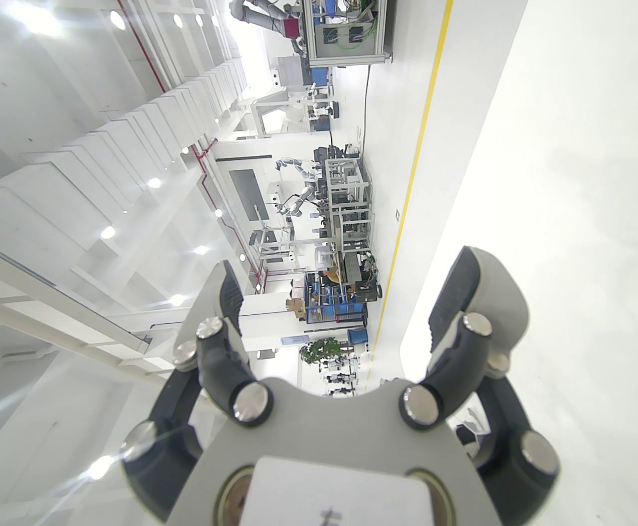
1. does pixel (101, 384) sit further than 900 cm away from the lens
No
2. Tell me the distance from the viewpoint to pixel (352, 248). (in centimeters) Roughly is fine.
470
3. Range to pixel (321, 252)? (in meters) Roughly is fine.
4.78
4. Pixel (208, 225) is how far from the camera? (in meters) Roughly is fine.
6.49
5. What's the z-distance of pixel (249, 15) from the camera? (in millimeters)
2422
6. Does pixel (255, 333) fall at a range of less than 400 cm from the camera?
No
